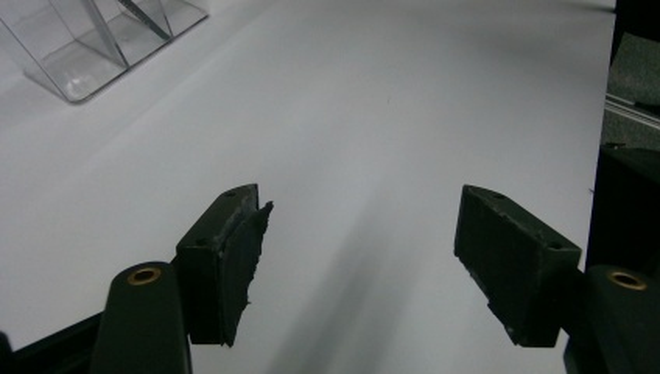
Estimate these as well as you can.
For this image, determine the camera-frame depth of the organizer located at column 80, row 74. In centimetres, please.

20.9

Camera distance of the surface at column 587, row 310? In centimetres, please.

6.2

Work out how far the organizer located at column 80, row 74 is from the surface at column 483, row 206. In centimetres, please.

24.2

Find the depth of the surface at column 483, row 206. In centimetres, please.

8.7

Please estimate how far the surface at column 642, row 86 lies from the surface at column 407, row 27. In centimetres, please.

148.5

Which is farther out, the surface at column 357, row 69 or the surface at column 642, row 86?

surface at column 642, row 86

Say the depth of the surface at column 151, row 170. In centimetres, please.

19.6

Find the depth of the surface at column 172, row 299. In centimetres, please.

6.1

